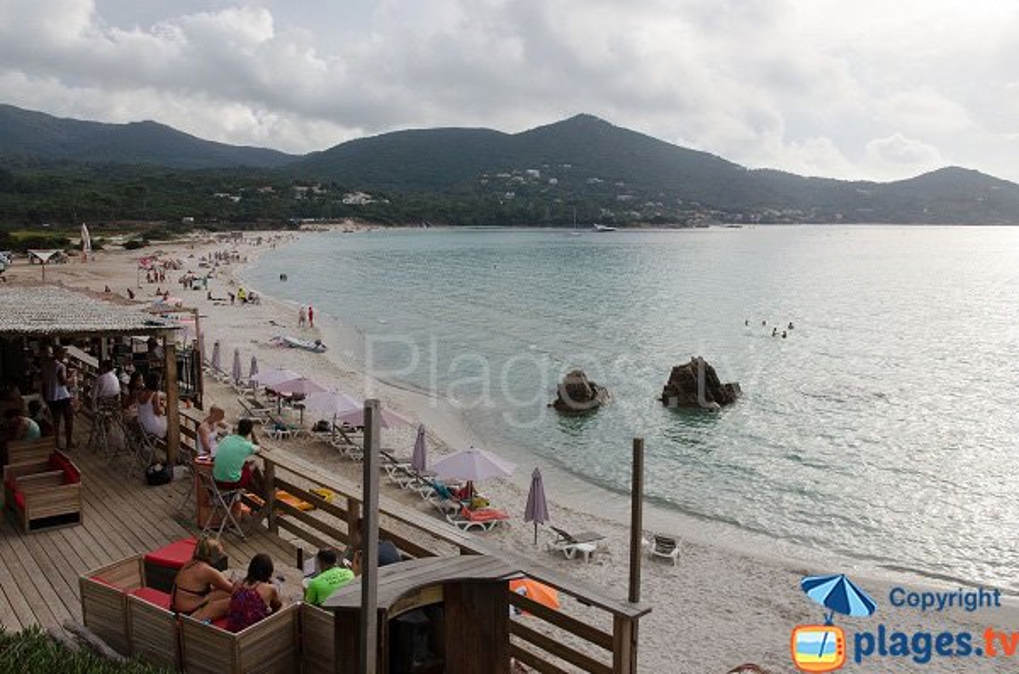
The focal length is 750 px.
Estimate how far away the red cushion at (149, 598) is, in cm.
596.9
